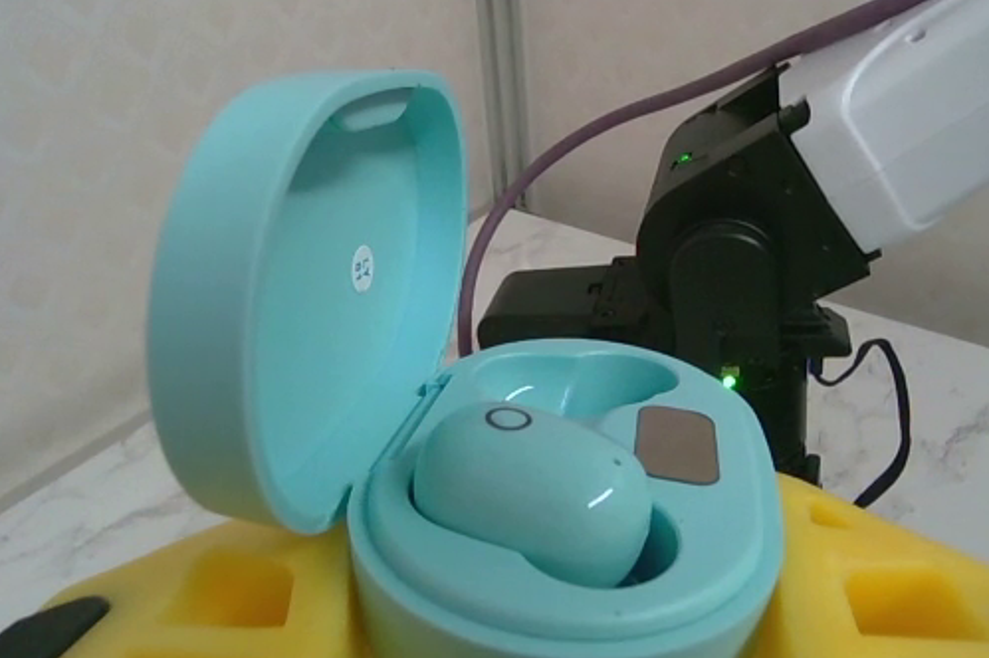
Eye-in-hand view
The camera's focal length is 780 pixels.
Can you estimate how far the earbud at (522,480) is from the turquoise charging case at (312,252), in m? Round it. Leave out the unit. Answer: 0.03
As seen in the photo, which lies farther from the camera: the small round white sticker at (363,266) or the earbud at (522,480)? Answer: small round white sticker
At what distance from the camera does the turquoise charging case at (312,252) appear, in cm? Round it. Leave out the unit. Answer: 8
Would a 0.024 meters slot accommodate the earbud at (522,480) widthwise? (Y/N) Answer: Y
